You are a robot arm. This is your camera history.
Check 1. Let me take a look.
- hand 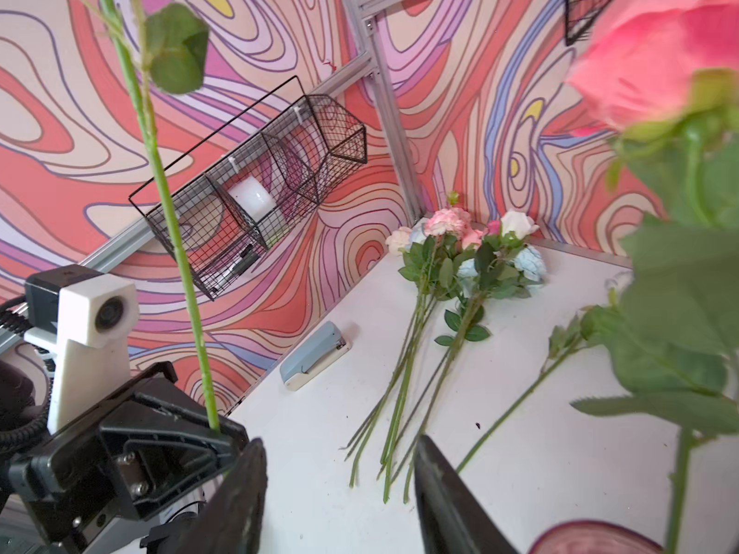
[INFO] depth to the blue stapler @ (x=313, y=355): 60cm.
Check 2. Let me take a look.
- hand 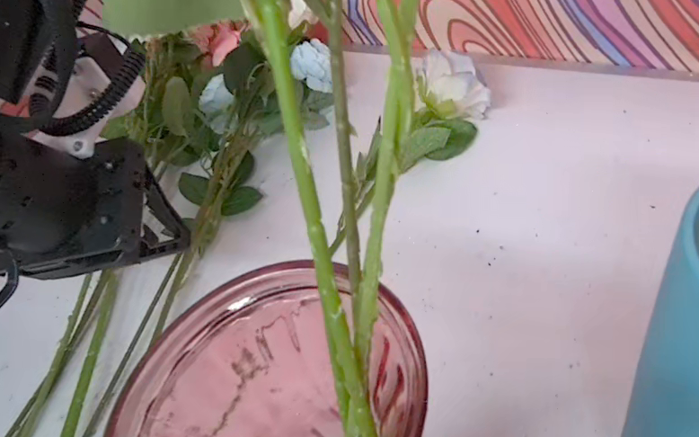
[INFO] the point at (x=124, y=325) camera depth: 54cm.
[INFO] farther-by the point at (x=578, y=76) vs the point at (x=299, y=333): 34cm.
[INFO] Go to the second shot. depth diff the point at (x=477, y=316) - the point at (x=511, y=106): -14cm.
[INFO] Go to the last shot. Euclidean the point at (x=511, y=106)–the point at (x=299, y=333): 41cm.
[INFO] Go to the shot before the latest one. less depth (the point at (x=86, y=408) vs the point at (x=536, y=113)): The point at (x=86, y=408).
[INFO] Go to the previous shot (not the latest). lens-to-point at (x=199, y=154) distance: 50cm.
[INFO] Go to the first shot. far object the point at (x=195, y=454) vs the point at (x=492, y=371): The point at (x=492, y=371).
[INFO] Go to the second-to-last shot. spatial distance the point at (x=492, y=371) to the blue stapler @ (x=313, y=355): 32cm.
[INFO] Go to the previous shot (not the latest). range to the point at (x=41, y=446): 15cm.
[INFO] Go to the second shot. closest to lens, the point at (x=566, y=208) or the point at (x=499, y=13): The point at (x=566, y=208).
